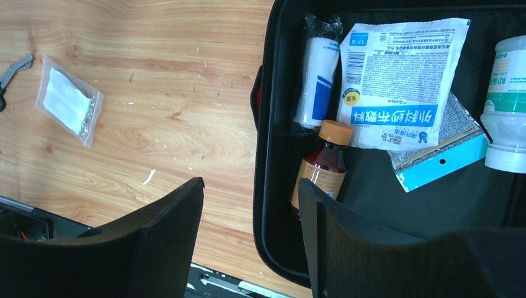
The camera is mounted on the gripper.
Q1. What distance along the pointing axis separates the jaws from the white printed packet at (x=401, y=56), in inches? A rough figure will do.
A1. Approximately 4 inches.

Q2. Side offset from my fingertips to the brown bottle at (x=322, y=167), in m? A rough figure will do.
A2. 0.06 meters right, roughly.

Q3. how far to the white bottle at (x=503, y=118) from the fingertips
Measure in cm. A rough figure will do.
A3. My estimate: 20 centimeters.

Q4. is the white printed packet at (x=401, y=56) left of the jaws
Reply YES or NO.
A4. NO

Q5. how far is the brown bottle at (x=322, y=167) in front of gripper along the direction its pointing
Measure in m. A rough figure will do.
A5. About 0.06 meters, forward only.

